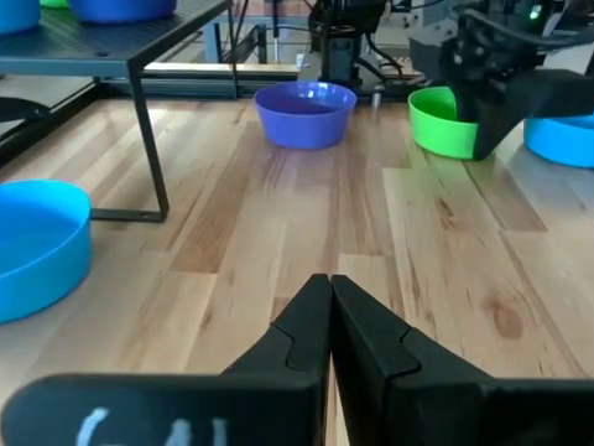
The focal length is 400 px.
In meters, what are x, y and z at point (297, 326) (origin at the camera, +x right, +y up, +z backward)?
(0.000, -0.019, -0.073)

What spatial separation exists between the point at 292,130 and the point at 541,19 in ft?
0.796

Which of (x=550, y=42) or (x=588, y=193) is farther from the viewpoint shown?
(x=588, y=193)

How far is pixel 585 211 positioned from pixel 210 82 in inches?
19.62

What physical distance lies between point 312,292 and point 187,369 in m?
0.167

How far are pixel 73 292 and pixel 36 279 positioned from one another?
0.035 metres

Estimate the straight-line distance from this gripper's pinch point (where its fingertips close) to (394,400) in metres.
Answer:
0.051

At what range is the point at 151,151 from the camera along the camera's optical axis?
316 millimetres

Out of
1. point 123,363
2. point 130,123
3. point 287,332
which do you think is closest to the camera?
point 287,332

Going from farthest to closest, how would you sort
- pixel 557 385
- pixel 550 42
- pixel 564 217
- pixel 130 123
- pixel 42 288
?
1. pixel 130 123
2. pixel 564 217
3. pixel 550 42
4. pixel 42 288
5. pixel 557 385

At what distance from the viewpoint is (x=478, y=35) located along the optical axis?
33.4 centimetres

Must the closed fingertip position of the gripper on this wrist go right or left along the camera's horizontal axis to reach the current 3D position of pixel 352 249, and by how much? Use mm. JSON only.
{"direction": "right", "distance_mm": 33}

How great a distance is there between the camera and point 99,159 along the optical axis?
447 millimetres

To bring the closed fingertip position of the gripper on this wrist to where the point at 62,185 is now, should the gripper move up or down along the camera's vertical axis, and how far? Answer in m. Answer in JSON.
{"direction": "up", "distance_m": 0.049}

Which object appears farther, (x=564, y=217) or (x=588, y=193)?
(x=588, y=193)

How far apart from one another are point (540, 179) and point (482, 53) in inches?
5.82

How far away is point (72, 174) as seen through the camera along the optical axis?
0.418 m

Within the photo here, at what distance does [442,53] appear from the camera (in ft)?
1.115

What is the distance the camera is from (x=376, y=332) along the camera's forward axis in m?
0.072

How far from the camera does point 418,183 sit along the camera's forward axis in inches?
15.62

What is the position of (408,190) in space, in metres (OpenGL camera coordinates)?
(0.108, 0.032, -0.388)

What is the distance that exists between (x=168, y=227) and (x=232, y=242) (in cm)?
6.0

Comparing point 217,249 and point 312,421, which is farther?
point 217,249

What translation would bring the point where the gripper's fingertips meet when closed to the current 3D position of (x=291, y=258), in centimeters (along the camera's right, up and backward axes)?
(-1.5, -0.7, -20.0)

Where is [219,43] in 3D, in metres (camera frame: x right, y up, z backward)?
(-0.310, 0.715, -1.607)

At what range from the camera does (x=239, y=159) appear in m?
0.442

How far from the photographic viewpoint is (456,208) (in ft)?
1.186
